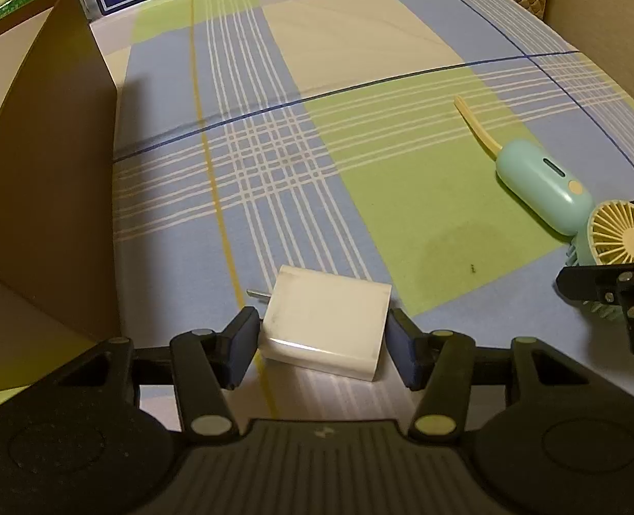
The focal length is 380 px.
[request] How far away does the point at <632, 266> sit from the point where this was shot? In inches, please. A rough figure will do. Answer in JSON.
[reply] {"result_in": 5}
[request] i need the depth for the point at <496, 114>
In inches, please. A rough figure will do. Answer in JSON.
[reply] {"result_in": 10}
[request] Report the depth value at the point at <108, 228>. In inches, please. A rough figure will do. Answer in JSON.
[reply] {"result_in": 8}
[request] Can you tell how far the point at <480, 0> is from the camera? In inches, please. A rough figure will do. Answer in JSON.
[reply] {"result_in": 13}
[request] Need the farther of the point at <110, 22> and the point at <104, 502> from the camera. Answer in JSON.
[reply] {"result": "point at <110, 22>"}
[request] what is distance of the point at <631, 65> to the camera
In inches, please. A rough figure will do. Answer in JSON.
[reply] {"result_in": 22}
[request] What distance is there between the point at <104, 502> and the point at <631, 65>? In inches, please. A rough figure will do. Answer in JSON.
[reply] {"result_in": 39}
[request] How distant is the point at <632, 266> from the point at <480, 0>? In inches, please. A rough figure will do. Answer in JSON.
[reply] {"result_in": 15}
